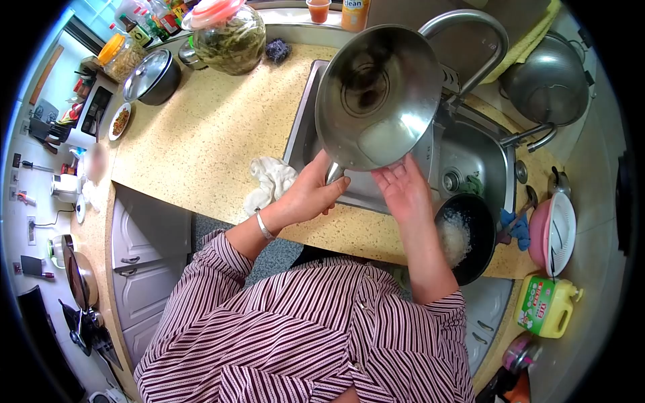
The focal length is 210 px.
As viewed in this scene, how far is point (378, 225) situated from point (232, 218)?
0.357 m

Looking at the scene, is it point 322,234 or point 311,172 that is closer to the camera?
point 311,172

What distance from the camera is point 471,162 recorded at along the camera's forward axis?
2.056ft

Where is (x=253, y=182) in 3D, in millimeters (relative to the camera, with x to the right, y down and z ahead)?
(-157, -51, 491)

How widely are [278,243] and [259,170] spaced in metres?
0.852

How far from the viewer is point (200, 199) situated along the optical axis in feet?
1.618

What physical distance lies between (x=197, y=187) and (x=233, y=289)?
32.3 cm

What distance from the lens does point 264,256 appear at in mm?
1235

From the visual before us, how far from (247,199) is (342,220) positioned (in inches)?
9.04

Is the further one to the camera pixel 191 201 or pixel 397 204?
pixel 191 201

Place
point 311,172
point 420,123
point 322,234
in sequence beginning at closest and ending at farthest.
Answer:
point 311,172, point 420,123, point 322,234

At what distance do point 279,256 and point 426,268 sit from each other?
106.5 cm

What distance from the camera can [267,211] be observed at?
0.320 m

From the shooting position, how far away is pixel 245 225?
1.057 feet

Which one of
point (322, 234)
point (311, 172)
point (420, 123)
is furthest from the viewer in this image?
point (322, 234)

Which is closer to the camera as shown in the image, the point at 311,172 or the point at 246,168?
the point at 311,172

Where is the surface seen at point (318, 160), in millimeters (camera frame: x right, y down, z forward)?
(3, -64, 309)

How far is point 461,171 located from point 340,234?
56.2 cm

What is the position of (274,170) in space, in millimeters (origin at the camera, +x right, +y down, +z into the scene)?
(-98, -75, 465)

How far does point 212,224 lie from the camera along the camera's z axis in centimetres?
129.4

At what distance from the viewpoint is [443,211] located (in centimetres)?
46.5

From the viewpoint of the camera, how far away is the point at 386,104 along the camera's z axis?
33.3 centimetres

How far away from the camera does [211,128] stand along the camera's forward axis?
50.8 centimetres
